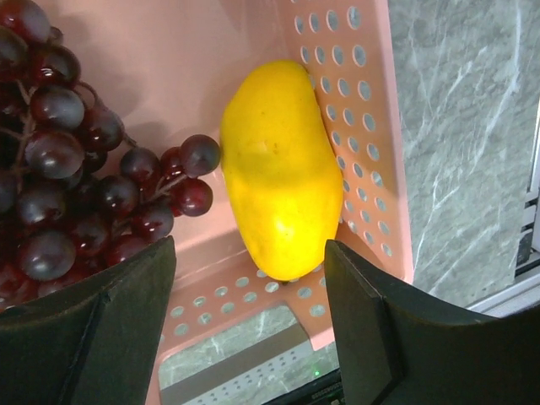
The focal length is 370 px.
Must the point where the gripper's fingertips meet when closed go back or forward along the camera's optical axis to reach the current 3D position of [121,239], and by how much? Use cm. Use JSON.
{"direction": "forward", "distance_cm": 1.9}

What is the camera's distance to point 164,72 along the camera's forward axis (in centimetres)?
19.1

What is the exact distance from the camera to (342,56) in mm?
164

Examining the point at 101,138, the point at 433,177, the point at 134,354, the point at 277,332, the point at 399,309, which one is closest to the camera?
the point at 399,309

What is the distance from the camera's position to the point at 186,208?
0.615 ft

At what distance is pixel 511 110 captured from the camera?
0.295m

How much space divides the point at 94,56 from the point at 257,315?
160 mm

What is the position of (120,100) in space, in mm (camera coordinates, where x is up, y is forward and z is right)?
(53, 189, -78)

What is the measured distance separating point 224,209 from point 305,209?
0.065 metres

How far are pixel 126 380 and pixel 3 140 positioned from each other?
12.0 cm

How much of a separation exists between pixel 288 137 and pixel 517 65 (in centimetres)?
21.9

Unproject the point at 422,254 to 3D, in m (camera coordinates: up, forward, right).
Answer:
(-0.045, 0.321, 0.133)

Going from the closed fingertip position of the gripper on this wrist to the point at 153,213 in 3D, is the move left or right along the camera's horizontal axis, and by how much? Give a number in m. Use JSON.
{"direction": "left", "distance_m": 0.049}

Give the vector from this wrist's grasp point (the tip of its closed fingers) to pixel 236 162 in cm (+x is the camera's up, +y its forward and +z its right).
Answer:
(3.8, 3.3, -0.8)

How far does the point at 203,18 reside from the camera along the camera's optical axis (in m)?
0.188

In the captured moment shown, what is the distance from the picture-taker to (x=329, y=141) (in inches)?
8.01

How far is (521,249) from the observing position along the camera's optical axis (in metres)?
0.399

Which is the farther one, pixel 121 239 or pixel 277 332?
pixel 277 332

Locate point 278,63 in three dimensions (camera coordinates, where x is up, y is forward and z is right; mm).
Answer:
(71, 187, 4)

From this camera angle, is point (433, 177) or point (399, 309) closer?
point (399, 309)

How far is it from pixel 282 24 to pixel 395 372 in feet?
0.614

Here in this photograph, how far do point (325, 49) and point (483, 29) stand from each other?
156 millimetres

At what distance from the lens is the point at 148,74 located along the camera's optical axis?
0.619 ft

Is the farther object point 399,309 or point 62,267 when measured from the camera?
point 62,267

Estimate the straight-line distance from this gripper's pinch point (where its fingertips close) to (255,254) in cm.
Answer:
5.5

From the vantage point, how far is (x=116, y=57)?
7.11 inches

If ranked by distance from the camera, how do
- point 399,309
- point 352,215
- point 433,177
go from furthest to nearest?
1. point 433,177
2. point 352,215
3. point 399,309
